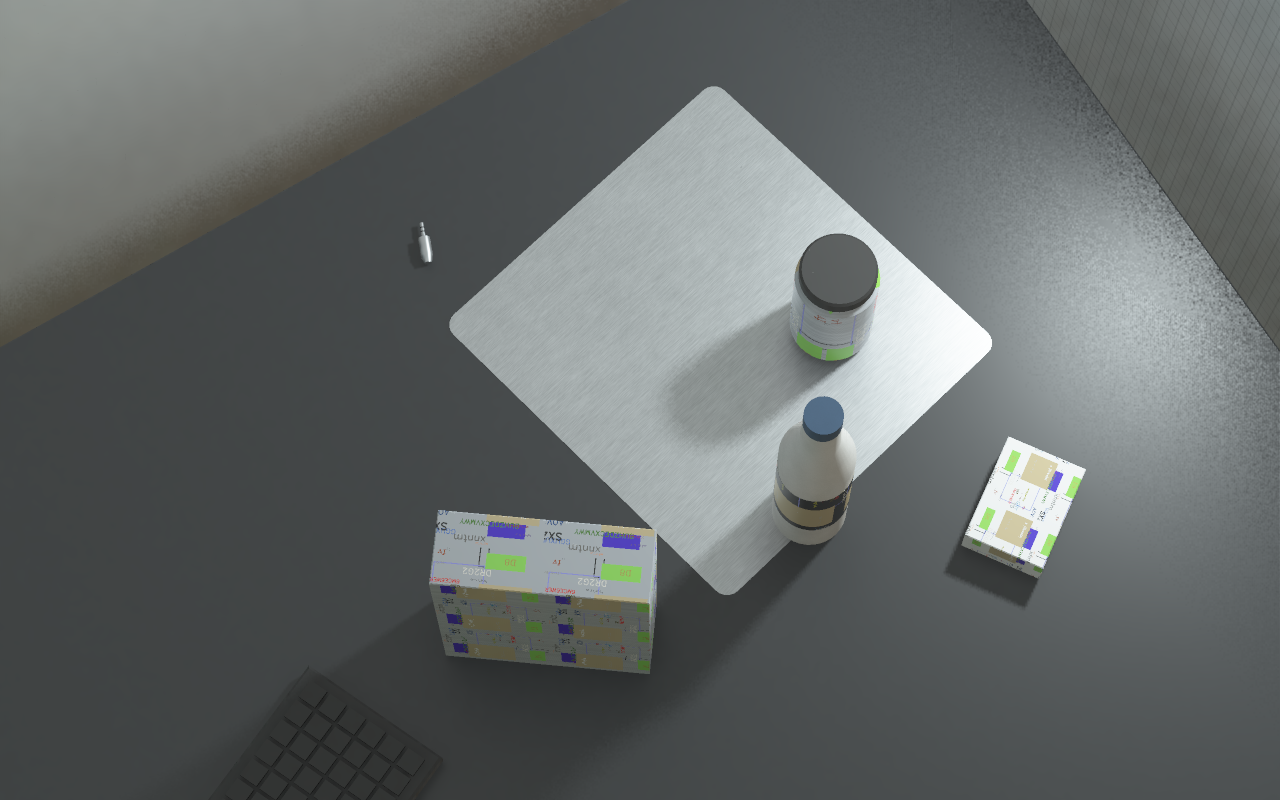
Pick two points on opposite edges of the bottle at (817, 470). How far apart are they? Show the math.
True span: about 5.8 cm
Opposite edges: (777, 464), (853, 476)
Span in pixels = sqrt((853 - 777)^2 + (476 - 464)^2) = 77 px
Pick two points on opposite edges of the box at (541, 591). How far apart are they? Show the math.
True span: about 16.6 cm
Opposite edges: (429, 581), (655, 602)
Span in pixels = sqrt((655 - 429)^2 + (602 - 581)^2) = 227 px
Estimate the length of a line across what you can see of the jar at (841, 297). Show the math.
True span: about 6.6 cm
Opposite edges: (793, 291), (876, 302)
Span in pixels = sqrt((876 - 793)^2 + (302 - 291)^2) = 84 px
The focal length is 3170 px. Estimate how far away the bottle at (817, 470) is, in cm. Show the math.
Distance from the camera = focal length * true span / span in pixels = 3170 * 5.8 / 77 = 238.8 cm
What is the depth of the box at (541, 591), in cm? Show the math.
Distance from the camera = focal length * true span / span in pixels = 3170 * 16.6 / 227 = 231.8 cm
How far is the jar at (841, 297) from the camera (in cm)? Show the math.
Distance from the camera = focal length * true span / span in pixels = 3170 * 6.6 / 84 = 249.1 cm
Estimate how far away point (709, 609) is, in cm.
252.1
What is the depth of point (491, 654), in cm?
249.1
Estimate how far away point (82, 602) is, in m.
2.524
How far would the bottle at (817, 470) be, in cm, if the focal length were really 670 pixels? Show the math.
Distance from the camera = focal length * true span / span in pixels = 670 * 5.8 / 77 = 50.5 cm
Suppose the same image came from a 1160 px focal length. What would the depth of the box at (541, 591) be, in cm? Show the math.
Distance from the camera = focal length * true span / span in pixels = 1160 * 16.6 / 227 = 84.8 cm
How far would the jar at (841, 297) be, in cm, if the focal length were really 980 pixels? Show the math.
Distance from the camera = focal length * true span / span in pixels = 980 * 6.6 / 84 = 77.0 cm
